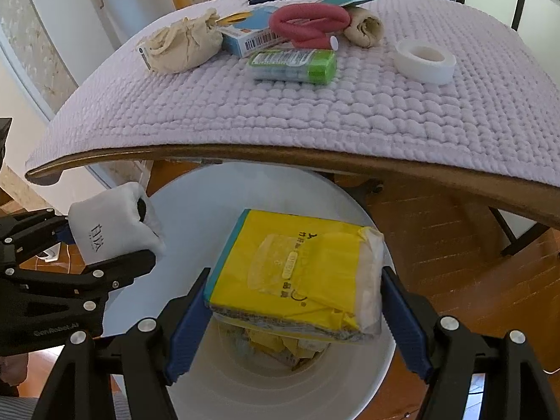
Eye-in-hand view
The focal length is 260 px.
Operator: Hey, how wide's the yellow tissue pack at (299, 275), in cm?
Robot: About 6.7 cm, judging by the image.
